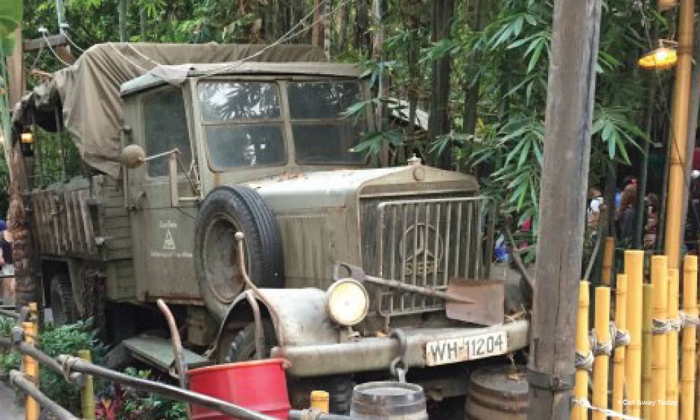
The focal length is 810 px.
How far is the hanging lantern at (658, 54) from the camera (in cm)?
471.5
